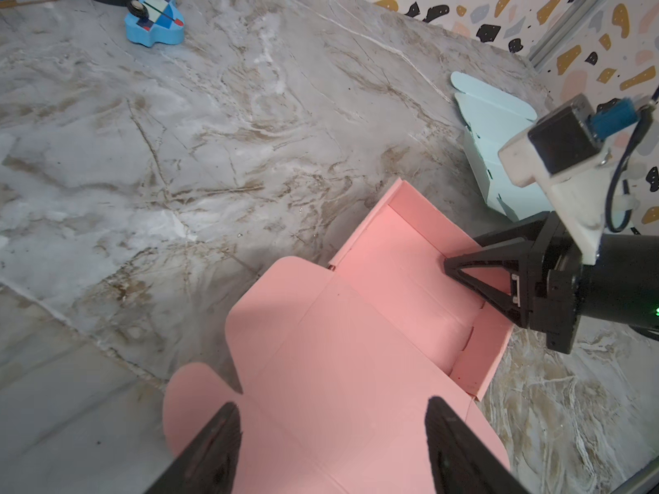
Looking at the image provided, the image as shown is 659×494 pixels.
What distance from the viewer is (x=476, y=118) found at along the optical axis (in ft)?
1.518

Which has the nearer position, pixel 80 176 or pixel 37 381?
pixel 37 381

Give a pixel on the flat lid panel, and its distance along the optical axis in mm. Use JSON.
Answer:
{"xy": [326, 406], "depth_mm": 166}

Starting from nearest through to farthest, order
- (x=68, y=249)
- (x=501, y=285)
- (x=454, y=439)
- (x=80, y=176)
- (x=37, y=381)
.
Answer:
(x=454, y=439), (x=37, y=381), (x=68, y=249), (x=80, y=176), (x=501, y=285)

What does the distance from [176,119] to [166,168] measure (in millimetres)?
54

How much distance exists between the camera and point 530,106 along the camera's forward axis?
0.549 m

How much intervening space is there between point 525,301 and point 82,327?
0.308 meters

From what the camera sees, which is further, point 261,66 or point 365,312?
point 261,66

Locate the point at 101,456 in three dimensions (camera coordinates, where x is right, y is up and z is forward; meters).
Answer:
(-0.132, -0.114, 0.158)

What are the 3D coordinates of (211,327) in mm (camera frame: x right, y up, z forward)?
(-87, -56, 205)

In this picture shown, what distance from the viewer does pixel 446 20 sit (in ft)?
1.949

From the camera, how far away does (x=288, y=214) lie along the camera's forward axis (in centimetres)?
26.7

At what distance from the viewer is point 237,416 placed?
0.089m

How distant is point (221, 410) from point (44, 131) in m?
0.265

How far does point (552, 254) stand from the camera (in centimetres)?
19.6

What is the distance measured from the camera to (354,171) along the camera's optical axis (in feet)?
1.052

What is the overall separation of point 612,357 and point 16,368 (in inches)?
22.88

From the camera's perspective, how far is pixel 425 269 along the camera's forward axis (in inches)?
11.03
